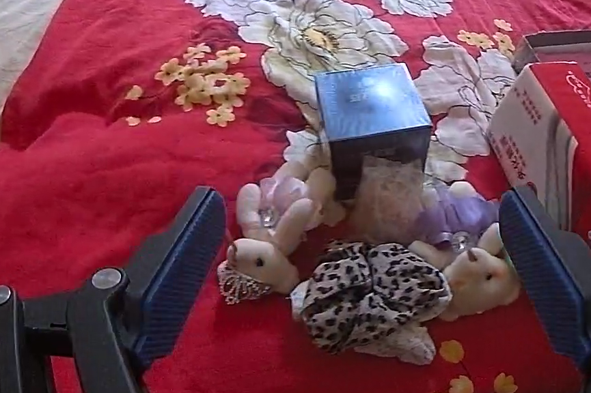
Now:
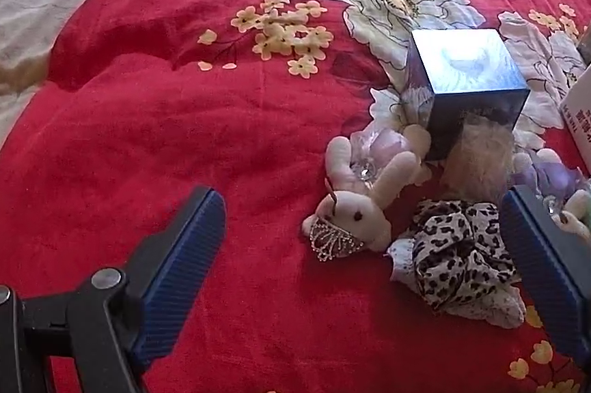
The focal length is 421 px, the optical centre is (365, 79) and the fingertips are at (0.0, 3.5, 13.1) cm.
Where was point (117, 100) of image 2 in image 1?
[56, 159]
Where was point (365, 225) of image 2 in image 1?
[268, 270]
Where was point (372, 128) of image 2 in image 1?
[278, 175]
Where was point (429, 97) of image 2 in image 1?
[327, 143]
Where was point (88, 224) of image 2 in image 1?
[36, 275]
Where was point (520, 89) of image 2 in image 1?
[424, 125]
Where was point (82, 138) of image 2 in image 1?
[27, 196]
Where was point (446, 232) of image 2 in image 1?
[332, 280]
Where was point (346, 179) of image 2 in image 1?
[253, 225]
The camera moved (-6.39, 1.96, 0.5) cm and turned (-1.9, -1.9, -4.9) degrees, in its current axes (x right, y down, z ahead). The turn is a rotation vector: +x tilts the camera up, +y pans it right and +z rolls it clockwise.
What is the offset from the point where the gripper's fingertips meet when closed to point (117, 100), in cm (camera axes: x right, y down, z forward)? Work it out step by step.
Same point in image 1: (56, 159)
Lens distortion: too large to triangulate
Depth ~ 28.0 cm
Right of the camera ~ -18.9 cm
Down from the camera ~ 1.6 cm
From the fingertips = (right, down, depth) - fingertips = (-18.9, 1.6, 28.0) - (0.0, 3.5, 13.1) = (-18.9, -1.9, 14.9) cm
Between the fingers? no
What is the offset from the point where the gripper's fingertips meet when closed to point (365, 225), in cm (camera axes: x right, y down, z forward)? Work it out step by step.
Same point in image 1: (268, 270)
Lens distortion: too large to triangulate
Depth ~ 24.4 cm
Right of the camera ~ 0.0 cm
Down from the camera ~ 8.9 cm
From the fingertips = (right, down, depth) - fingertips = (0.0, 8.9, 24.4) - (0.0, 3.5, 13.1) = (0.0, 5.4, 11.3) cm
Between the fingers? no
